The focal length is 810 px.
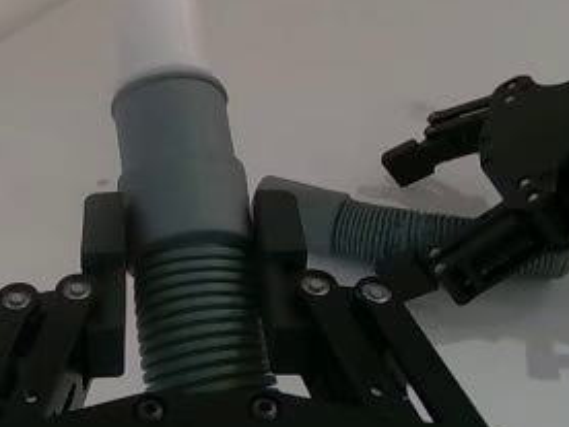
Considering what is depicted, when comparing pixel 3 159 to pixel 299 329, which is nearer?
pixel 299 329

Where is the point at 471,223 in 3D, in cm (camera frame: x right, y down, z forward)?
(6.7, 0.3, 31.2)

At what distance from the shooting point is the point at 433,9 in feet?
1.750

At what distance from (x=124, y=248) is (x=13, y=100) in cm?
34.1

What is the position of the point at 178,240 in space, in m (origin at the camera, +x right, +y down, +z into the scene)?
(-0.022, 0.005, 0.164)

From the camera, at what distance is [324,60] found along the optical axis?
489 mm

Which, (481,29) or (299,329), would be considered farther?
(481,29)

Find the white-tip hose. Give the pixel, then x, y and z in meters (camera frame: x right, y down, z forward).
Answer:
[174,108], at (-0.024, -0.023, 0.175)

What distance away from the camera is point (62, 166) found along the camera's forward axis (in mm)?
417

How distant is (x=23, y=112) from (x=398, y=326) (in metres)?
0.359

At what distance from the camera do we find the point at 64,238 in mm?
376

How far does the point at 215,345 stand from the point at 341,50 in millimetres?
366

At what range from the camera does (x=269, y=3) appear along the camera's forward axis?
55.2 cm

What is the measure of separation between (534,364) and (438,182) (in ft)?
0.340

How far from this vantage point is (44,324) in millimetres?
147

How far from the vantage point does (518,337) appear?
0.338 m

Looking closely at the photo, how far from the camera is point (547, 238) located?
29.5cm

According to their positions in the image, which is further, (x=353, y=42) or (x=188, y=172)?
(x=353, y=42)
